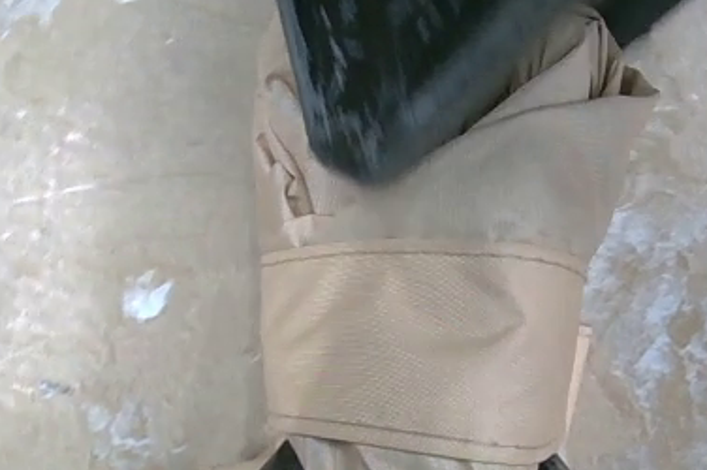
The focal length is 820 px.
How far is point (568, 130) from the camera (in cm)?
11.1
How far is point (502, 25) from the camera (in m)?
0.081
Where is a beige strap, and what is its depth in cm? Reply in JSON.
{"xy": [422, 331], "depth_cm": 11.3}
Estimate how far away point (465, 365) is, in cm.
11.1
